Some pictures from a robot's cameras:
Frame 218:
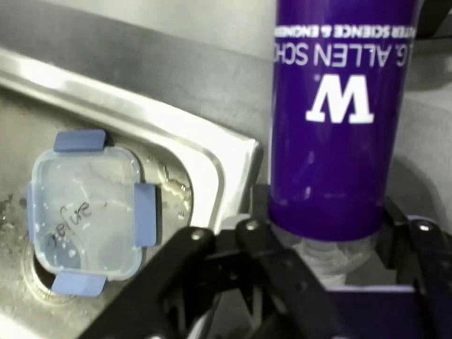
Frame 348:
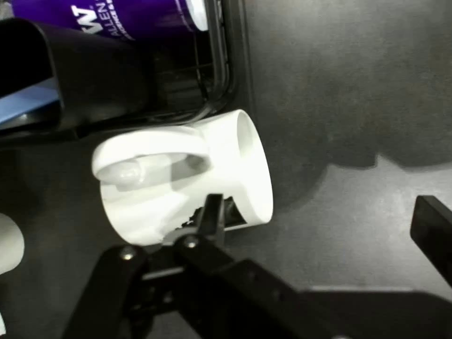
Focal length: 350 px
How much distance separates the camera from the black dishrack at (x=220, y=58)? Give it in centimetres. ~19 cm
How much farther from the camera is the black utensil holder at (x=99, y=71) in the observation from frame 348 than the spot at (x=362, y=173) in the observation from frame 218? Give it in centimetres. 8 cm
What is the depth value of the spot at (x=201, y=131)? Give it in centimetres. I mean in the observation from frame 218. ~28 cm
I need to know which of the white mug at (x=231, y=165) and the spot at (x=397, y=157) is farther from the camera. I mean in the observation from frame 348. the spot at (x=397, y=157)
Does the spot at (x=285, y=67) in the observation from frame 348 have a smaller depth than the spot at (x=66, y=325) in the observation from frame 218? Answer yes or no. yes
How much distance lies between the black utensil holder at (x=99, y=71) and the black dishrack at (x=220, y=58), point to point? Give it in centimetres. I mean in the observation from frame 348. ~7 cm
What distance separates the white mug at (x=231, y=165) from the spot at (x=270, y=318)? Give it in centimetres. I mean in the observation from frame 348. ~14 cm
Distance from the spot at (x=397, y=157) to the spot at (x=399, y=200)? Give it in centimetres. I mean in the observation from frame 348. ~4 cm
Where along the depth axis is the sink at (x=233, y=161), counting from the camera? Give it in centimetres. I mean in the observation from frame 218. ~27 cm
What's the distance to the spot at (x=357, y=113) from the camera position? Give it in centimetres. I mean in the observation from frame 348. ~27 cm
